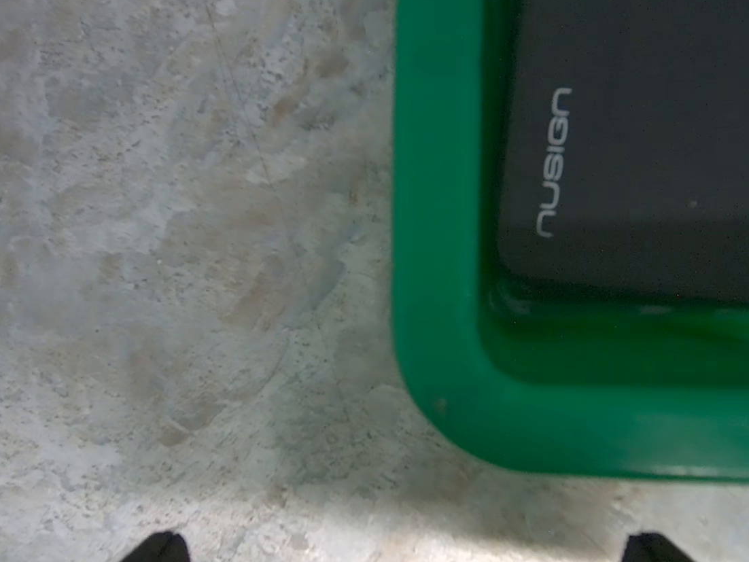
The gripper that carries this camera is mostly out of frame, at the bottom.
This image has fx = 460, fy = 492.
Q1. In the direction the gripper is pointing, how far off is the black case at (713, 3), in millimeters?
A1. 44 millimeters

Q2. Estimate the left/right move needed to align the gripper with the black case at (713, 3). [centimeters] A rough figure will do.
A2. right: 6 centimeters

